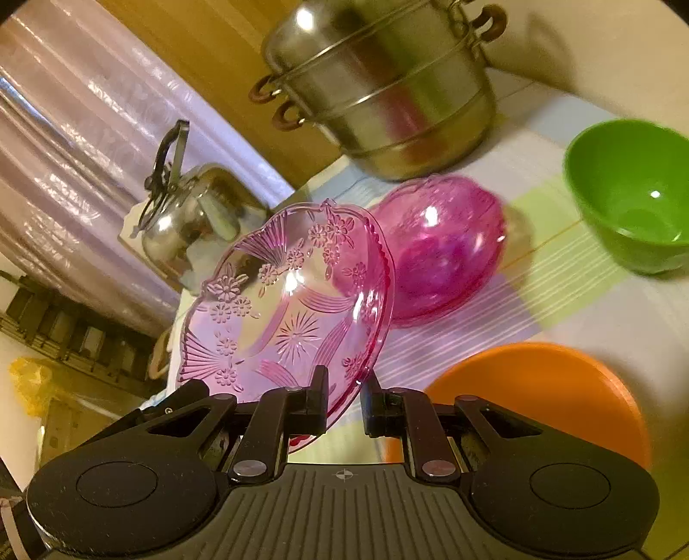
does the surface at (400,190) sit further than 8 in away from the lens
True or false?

true

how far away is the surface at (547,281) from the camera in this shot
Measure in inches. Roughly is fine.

9 in

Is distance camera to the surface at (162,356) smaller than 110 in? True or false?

true

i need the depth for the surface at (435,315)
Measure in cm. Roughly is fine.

24 cm

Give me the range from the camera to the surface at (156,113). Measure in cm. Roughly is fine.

108 cm

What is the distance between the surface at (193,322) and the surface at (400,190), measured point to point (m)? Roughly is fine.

0.26 m

